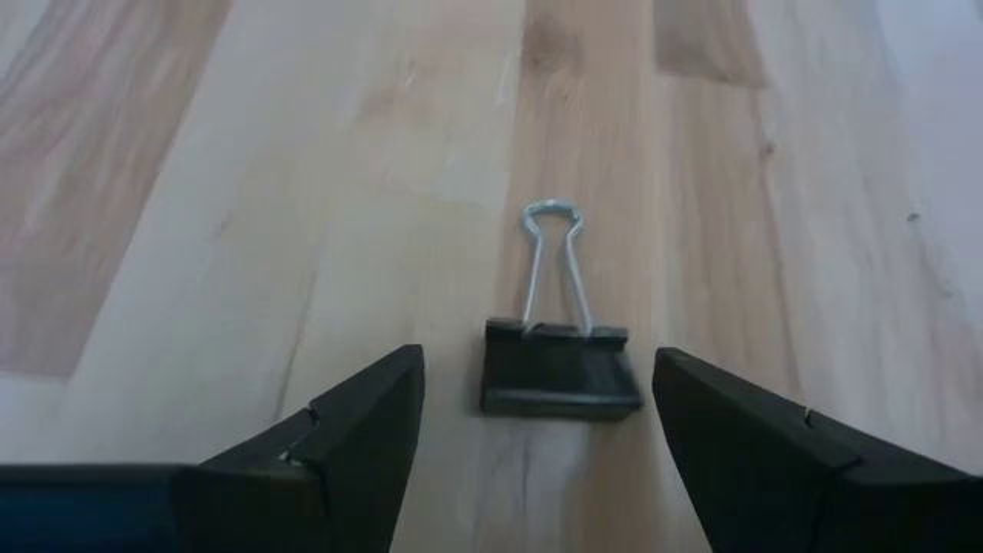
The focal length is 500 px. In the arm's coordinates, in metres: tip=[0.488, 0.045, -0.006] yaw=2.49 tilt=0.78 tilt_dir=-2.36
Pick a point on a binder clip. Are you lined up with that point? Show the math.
Binder clip: at (559, 366)
Going straight down, the gripper lands at: (540, 367)
Offset right in the picture ≈ 0.004 m
Offset up in the picture ≈ 0.001 m
Picture right, in the arm's axes = (cos(yaw), sin(yaw)) = (cos(2.49), sin(2.49)) = (-0.795, 0.606)
Picture up, in the arm's axes = (-sin(yaw), cos(yaw)) = (-0.606, -0.795)
Move = offset right * picture right + offset up * picture up = 0.004 * (-0.795, 0.606) + 0.001 * (-0.606, -0.795) = (-0.004, 0.002) m
New position = tip + move = (0.488, 0.045) + (-0.004, 0.002) = (0.484, 0.047) m
Distance to move = sqrt((-0.004)^2 + 0.002^2) = 0.004 m
Lined up (within 0.02 m)? 0.004 < 0.02, so yes
